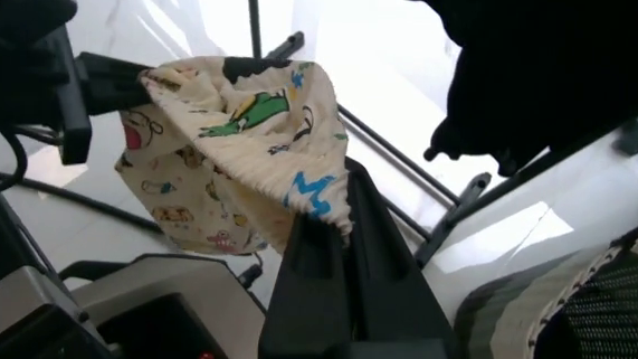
> What distance is the point at 53,179 from the camera at? Say it as you would aloud.
Eighty-eight centimetres.
> I want the one farther from the camera, the point at 17,294 or the point at 102,232.
The point at 102,232.
> I'm checking: the point at 374,19 further than 60 centimetres from the camera?
Yes.
> Distance of the point at 589,227 from the lens? Say it as you would aloud.
One hundred two centimetres.
> depth from camera for the point at 475,242
Say it as you would aloud.
Ninety-seven centimetres.
> distance camera the point at 637,153
Say it as you would aloud.
One hundred eleven centimetres.
